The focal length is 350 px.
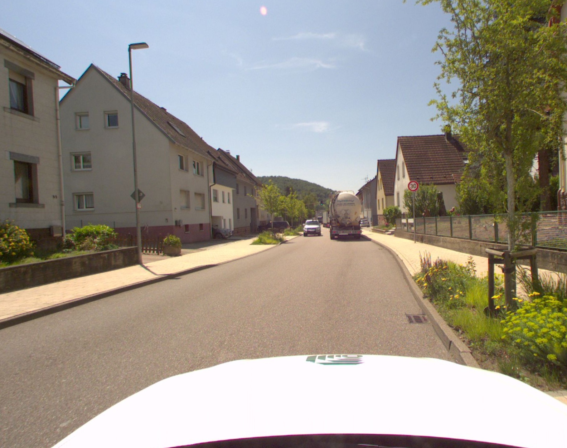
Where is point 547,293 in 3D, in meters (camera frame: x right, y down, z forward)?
(2.80, 0.73, 3.33)

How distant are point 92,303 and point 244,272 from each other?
14.0 feet

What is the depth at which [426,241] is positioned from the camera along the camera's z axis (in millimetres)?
17238

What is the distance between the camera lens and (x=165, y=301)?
7.26 m

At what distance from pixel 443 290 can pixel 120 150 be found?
2423 centimetres

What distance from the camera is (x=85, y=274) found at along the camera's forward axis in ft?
36.6

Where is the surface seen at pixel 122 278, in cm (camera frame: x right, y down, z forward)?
(-421, 146, 1002)

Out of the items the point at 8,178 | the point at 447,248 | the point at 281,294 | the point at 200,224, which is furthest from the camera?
the point at 200,224

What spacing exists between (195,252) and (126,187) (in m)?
9.30

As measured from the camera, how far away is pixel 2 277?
28.2 feet

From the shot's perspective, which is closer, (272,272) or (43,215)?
(272,272)

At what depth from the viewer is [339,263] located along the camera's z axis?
1211cm

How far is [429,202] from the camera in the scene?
81.5 ft

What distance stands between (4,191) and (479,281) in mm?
14225

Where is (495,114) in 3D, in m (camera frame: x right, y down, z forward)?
(2.33, -1.19, 3.52)

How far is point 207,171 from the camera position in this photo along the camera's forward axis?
3142 cm

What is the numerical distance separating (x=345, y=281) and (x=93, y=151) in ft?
74.3

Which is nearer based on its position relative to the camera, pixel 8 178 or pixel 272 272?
pixel 272 272

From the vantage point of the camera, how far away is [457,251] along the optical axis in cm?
1281

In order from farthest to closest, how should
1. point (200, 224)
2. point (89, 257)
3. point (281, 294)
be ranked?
point (200, 224)
point (89, 257)
point (281, 294)

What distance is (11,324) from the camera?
6.07m

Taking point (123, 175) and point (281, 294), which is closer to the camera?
point (281, 294)

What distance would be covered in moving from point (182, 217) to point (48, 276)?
16.3m
